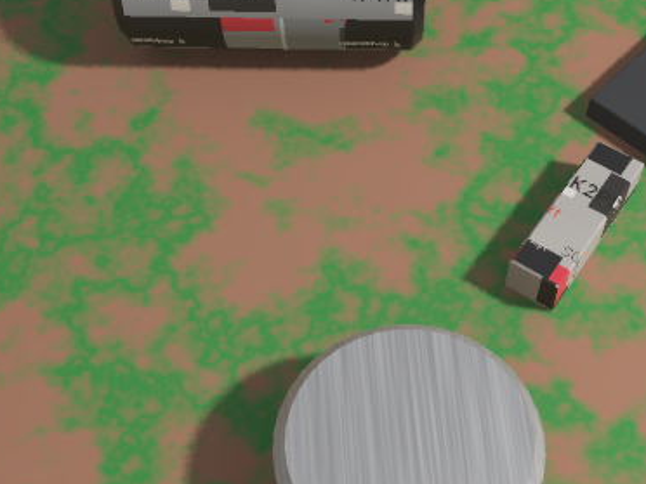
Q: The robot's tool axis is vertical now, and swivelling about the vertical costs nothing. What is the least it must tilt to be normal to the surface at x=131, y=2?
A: 73°
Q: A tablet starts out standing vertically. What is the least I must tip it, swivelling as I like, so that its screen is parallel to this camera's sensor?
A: 57°
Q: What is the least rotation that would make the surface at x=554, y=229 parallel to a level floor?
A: 0°
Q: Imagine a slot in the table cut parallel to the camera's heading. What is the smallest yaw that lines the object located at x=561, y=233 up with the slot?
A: 39°
